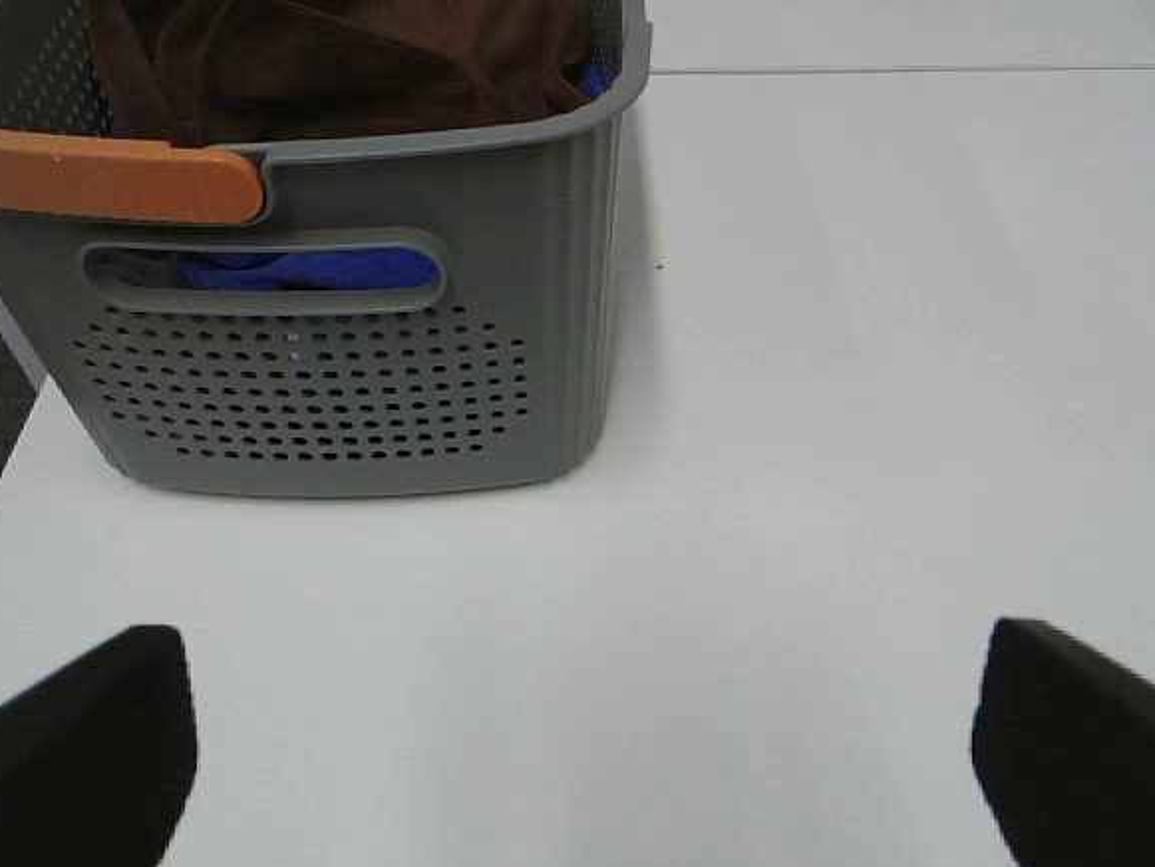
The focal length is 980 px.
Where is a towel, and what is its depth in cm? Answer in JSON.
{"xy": [332, 58], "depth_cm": 45.2}
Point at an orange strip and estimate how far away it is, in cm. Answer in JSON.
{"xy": [104, 173], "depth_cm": 29.4}
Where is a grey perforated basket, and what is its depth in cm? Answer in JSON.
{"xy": [332, 398], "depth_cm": 38.8}
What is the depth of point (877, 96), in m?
0.678
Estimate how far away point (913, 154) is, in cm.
63.2
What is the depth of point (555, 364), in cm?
39.1
